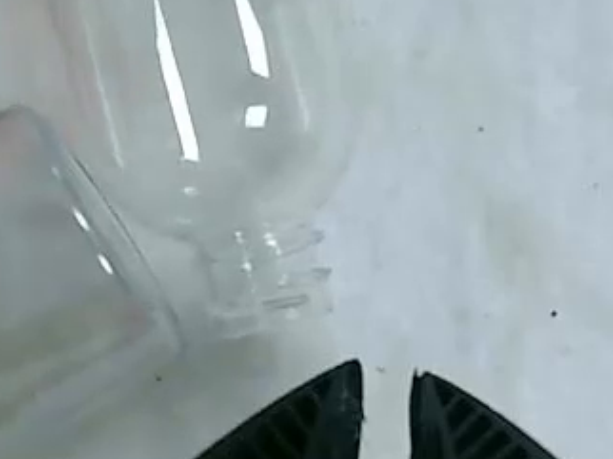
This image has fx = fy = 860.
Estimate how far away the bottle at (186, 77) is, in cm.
16.1
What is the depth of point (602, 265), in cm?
17.4
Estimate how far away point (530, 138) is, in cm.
17.3
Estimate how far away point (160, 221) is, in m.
0.159
